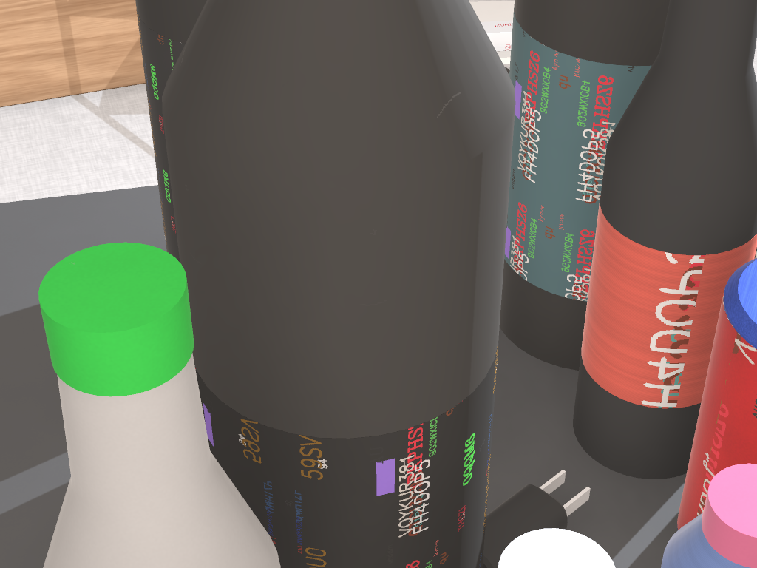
How far back from the lens is the point at (432, 462)?
Approx. 35.8 cm.
How far back from the lens is the point at (592, 303)?
Approx. 51.7 cm.
How far back from the lens is the point at (38, 478)?
Approx. 54.3 cm.
